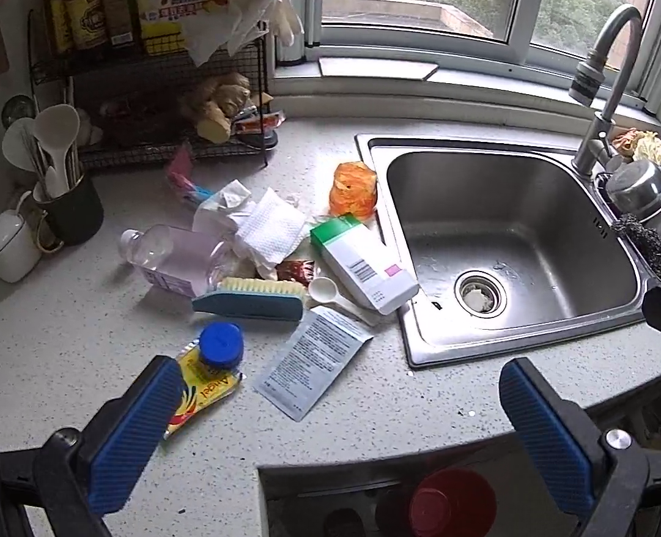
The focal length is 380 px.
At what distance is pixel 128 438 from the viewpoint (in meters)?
0.078

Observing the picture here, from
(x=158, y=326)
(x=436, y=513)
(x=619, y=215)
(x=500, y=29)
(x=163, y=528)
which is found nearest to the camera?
(x=163, y=528)

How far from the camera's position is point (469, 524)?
0.732 meters

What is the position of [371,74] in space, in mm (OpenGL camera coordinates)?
(71, 338, -589)

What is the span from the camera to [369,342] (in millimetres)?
377

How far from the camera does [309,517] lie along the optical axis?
2.808 ft

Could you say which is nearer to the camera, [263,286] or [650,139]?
[263,286]

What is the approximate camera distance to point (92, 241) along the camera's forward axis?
0.442m

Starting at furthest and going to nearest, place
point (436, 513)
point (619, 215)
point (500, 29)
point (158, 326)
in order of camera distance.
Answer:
point (436, 513) → point (500, 29) → point (619, 215) → point (158, 326)

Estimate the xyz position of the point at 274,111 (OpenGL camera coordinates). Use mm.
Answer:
(-102, 280, -622)

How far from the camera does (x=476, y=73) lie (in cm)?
65.7

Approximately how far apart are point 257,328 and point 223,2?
0.426 metres

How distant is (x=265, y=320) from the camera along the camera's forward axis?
388mm

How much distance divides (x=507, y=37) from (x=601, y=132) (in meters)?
0.328

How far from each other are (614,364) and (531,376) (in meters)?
0.402

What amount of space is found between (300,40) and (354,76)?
0.129 m

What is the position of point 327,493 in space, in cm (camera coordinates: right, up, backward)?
(-1.1, -60.1, -87.2)

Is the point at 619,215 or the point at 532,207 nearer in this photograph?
the point at 619,215

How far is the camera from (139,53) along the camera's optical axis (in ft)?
1.410

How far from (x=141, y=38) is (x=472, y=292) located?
28.15 inches

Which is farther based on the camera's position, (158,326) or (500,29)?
(500,29)

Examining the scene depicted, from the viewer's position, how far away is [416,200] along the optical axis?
0.683 meters

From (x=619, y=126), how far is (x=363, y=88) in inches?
26.28
